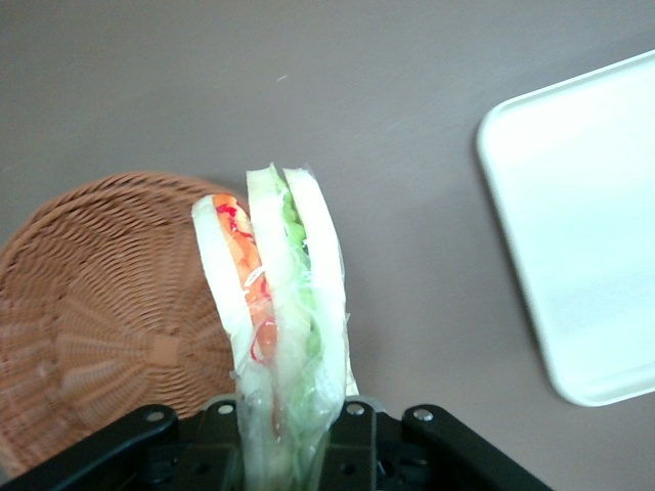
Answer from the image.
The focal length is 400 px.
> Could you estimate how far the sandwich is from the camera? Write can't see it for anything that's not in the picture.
13.0 cm
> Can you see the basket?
yep
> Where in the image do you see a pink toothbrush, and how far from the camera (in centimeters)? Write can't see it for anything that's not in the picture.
can't see it
